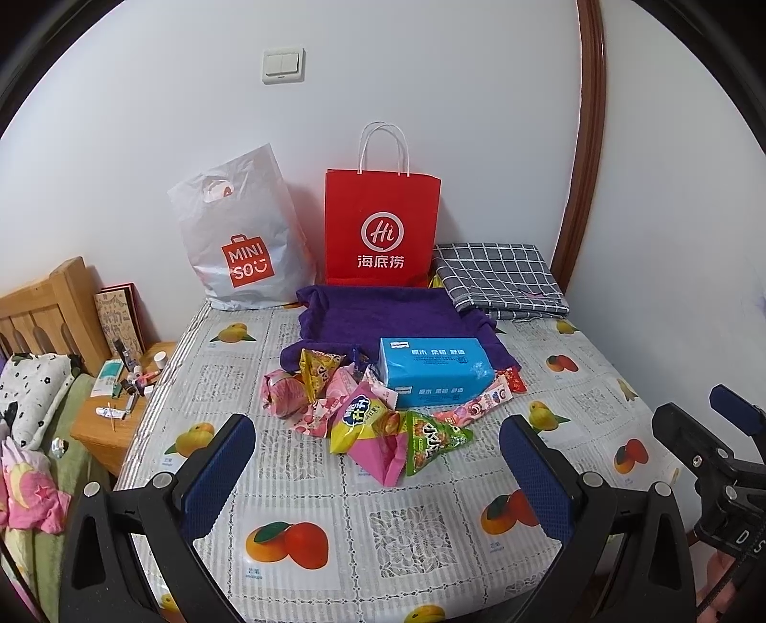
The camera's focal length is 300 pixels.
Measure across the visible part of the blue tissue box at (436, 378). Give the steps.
Physical size ≈ 9.8 cm
Edge pixels: (435, 337), (437, 405)
Apparent size = √((437 − 435)² + (405 − 337)²) = 68 px
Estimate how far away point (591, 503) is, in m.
0.052
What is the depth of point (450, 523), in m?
0.261
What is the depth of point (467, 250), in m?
0.710
